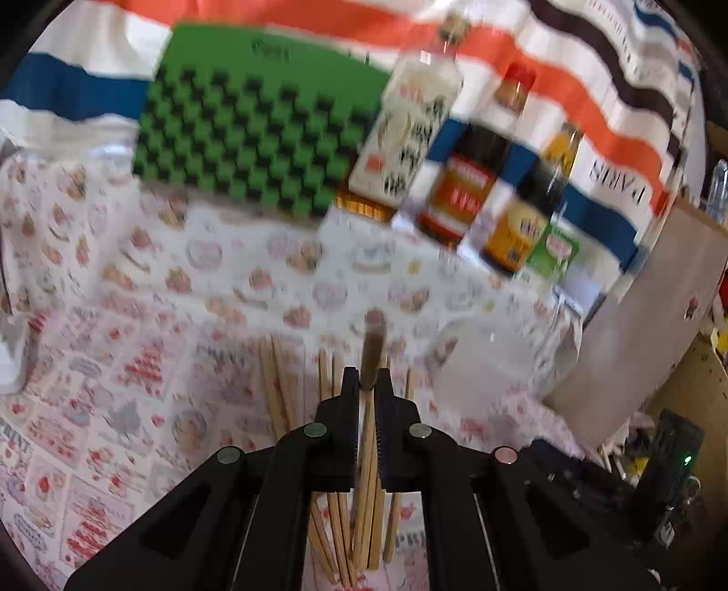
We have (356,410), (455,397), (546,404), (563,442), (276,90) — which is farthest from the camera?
(546,404)

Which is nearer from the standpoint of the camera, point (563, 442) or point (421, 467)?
point (421, 467)

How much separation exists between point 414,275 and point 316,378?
0.145m

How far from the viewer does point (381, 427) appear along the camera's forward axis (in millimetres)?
85

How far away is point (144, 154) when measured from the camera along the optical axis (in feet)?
0.461

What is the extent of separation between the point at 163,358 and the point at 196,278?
0.083 meters

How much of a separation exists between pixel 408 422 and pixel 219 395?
18.2 cm

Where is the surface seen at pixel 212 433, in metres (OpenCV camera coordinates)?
(-0.113, 0.098, 0.173)

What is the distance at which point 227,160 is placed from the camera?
0.165m

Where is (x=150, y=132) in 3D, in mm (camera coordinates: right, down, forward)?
(-157, -127, 131)

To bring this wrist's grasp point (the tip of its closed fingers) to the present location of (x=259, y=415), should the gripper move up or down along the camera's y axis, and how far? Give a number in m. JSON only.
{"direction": "down", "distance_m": 0.058}

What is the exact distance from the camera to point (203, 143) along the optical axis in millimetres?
151

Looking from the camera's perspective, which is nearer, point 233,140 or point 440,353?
point 233,140

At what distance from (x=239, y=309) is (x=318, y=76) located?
0.742 feet

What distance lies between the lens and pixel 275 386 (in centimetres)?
24.0

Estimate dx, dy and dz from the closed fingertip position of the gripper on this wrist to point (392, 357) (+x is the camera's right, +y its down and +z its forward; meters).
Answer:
(0.038, 0.033, 0.218)

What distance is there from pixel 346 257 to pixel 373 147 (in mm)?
107

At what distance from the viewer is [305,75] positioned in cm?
13.7

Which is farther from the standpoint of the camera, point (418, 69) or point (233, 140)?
point (418, 69)

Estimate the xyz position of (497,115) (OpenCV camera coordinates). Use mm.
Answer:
(150, -209, 231)

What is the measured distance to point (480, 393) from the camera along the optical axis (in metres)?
0.279

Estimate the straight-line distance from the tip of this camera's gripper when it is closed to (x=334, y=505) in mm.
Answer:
121

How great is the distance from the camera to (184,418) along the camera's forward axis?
170mm

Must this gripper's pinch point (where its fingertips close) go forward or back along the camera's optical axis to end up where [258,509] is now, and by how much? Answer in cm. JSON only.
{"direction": "back", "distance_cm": 8.3}

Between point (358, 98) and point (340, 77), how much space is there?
2.0 centimetres

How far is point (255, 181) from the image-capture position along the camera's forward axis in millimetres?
180

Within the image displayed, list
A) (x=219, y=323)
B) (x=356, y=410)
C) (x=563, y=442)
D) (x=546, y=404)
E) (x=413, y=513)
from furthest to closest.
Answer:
(x=546, y=404) > (x=563, y=442) > (x=219, y=323) > (x=413, y=513) > (x=356, y=410)
